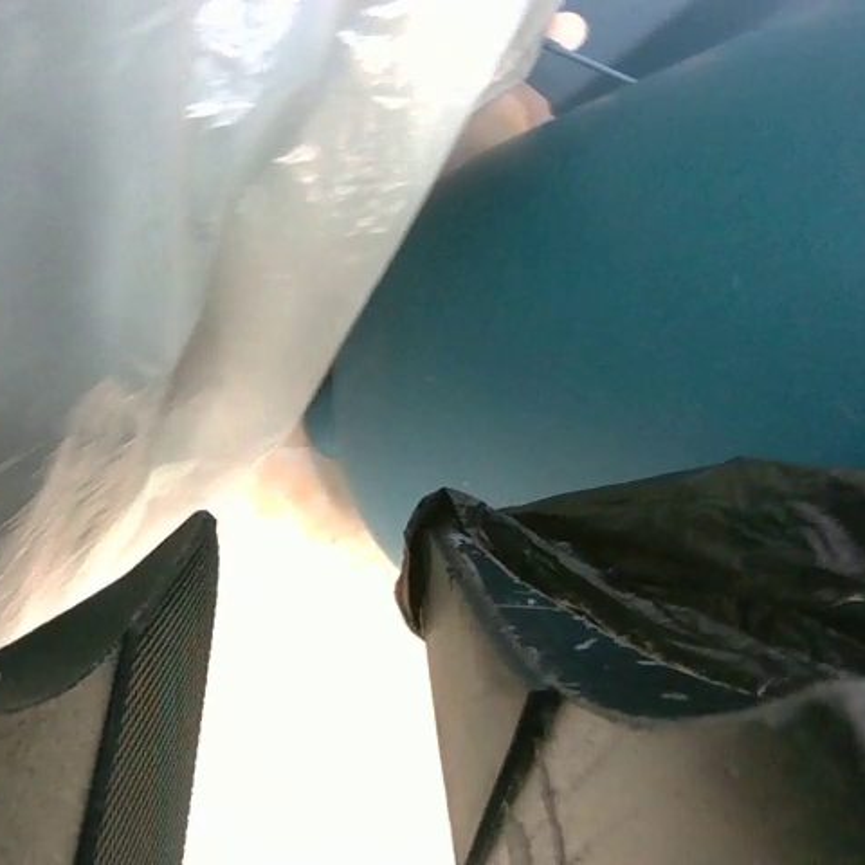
Relative to where the hand is now, is the bag at pixel 806,559 left or right?
A: left B: right
=> B
What depth would a depth sensor at the camera report for the bag at pixel 806,559?
A: 17.8 centimeters B: 11.4 centimeters
=> B
